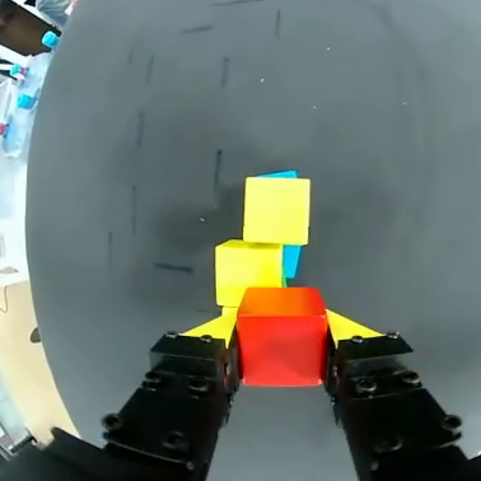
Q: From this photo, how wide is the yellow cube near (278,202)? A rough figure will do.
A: 3 centimeters or so.
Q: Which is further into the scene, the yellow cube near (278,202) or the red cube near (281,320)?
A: The yellow cube, I'd say.
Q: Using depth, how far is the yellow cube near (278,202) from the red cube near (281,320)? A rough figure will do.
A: I get 5 centimeters.
